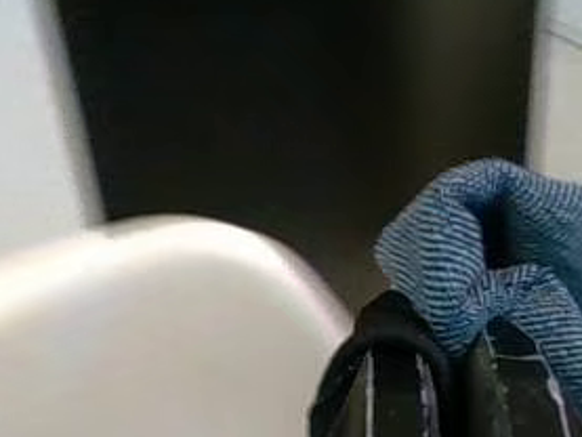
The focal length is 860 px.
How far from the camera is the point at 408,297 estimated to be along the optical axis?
96 millimetres

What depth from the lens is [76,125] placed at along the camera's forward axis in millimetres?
903

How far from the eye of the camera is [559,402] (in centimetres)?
8.0

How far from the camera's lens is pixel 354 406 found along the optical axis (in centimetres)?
8.0
